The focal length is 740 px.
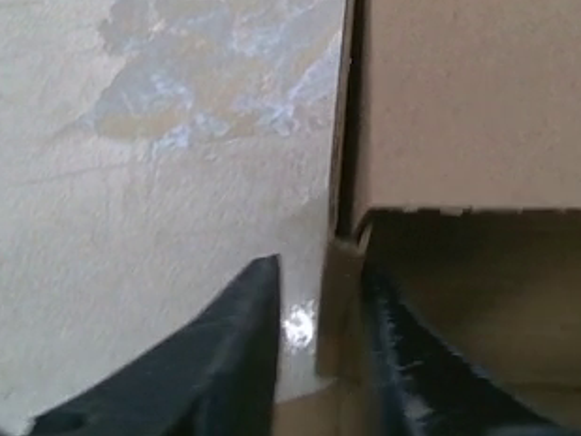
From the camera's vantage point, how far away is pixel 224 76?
208 mm

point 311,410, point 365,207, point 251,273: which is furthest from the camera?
point 311,410

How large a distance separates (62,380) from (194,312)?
3.4 cm

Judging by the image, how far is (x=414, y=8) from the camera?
10.8 centimetres

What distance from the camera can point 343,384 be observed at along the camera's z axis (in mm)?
180

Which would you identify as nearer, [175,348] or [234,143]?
[175,348]

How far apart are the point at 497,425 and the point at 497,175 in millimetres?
34

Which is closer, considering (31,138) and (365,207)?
(365,207)

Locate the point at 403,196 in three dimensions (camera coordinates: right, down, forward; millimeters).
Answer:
(14, -3, 93)

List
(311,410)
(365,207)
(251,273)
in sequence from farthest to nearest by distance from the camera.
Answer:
(311,410) > (251,273) > (365,207)

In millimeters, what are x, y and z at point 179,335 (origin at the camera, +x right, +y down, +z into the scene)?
(-15, 16, 107)

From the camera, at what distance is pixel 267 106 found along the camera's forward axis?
20.5cm

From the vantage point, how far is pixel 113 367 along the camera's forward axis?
0.185 m

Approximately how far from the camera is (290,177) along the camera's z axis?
7.83 inches

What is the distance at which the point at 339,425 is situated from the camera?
0.178 m

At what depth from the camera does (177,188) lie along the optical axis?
7.81 inches

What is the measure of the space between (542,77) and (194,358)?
0.062 m

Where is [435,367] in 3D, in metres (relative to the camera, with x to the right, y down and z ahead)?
(0.018, 0.019, 0.092)

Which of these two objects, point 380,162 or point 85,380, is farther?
point 85,380

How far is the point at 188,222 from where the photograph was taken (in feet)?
0.641

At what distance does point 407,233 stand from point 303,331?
0.117ft

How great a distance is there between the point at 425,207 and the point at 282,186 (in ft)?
0.352

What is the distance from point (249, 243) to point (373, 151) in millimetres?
101
